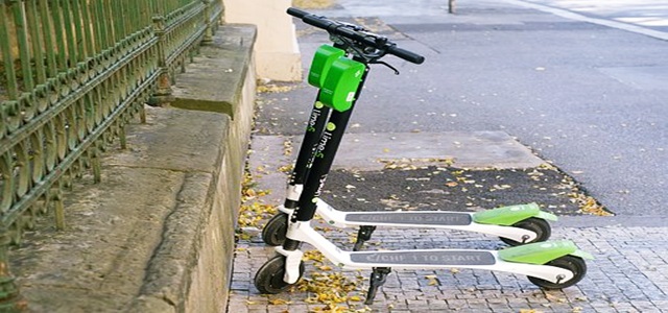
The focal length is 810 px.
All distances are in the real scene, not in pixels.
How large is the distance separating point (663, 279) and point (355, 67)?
2.10 m

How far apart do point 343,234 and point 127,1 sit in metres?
2.09

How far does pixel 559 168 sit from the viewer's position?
6723mm

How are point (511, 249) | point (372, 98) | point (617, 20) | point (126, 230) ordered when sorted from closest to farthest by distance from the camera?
point (126, 230) < point (511, 249) < point (372, 98) < point (617, 20)

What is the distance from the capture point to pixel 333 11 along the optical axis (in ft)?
76.1

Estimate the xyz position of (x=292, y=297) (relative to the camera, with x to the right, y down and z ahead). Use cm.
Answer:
(-21, 73, 416)

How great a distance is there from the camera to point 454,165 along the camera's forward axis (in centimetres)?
679

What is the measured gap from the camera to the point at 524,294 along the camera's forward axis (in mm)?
4219

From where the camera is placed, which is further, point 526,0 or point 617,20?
point 526,0

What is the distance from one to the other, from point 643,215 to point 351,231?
204 cm

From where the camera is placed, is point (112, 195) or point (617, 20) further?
point (617, 20)

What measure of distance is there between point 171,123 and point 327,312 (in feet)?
4.12

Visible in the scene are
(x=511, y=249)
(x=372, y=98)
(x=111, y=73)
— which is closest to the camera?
(x=111, y=73)

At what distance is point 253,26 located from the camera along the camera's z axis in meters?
10.1

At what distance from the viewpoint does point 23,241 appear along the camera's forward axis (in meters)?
2.43

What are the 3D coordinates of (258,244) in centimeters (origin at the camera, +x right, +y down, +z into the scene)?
(-46, 53, 487)

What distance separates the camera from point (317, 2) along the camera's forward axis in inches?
1030

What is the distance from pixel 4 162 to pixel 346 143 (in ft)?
18.6

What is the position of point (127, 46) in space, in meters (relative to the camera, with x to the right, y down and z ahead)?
(-0.92, -0.49, 3.60)

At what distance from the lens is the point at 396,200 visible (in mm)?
5828

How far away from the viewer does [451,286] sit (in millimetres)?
4281

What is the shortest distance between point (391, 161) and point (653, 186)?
2104 mm

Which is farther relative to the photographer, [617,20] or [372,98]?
[617,20]
